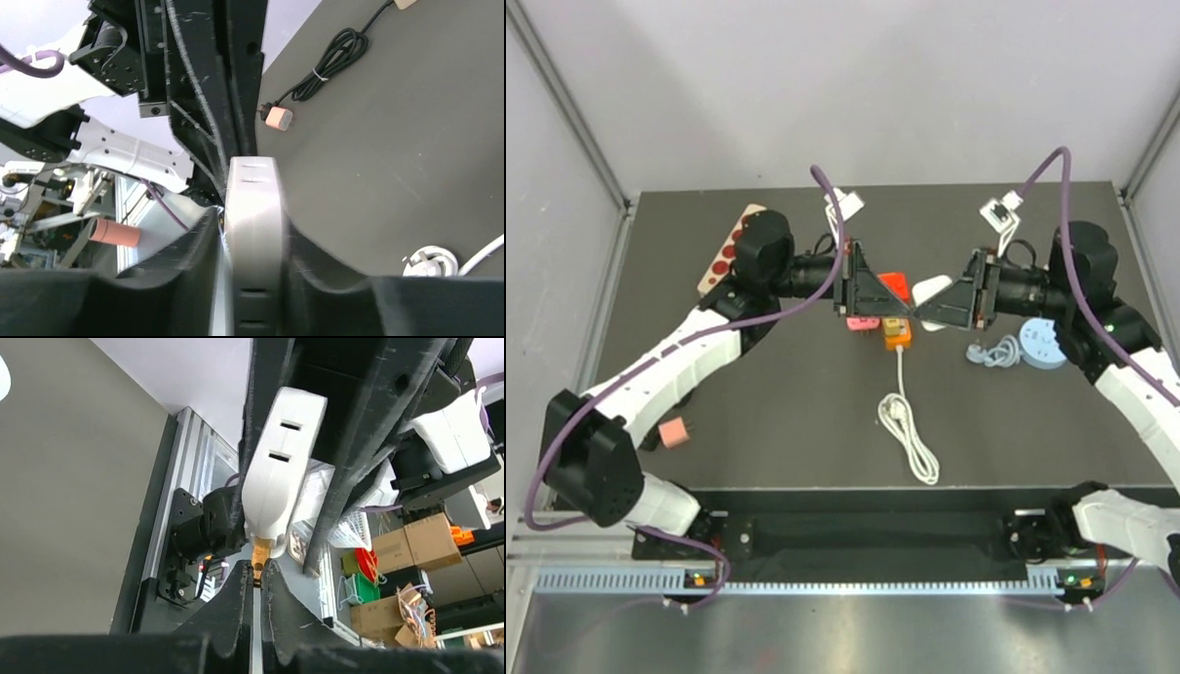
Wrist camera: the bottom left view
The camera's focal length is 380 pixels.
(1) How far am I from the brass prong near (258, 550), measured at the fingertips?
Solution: Distance is 0.8 in.
